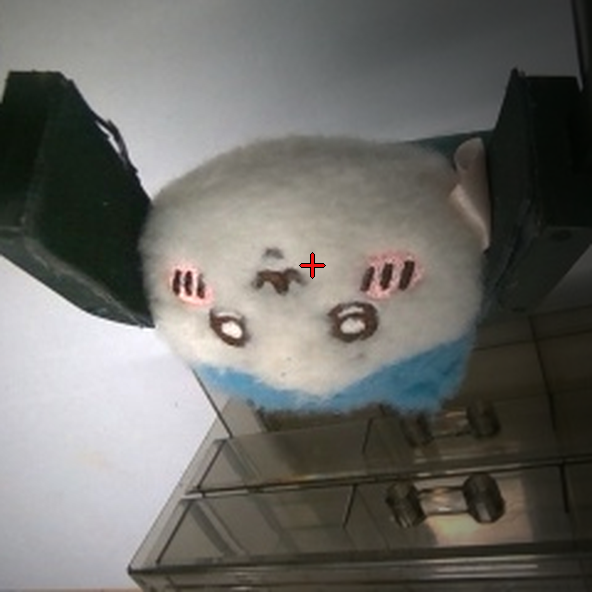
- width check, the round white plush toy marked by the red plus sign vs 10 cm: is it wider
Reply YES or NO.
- NO
